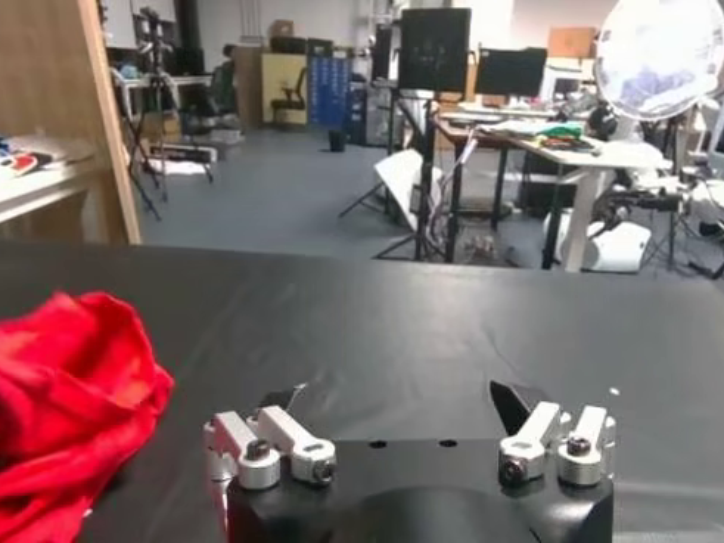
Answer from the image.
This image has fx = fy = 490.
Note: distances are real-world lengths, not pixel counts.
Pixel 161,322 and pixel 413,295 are 0.257 m apart.
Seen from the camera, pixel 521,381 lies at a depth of 0.394 m.
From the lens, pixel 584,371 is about 0.408 m away.
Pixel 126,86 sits 4.525 m from the camera.
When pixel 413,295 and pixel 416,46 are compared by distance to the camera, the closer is pixel 413,295.
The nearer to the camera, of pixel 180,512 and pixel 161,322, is pixel 180,512.
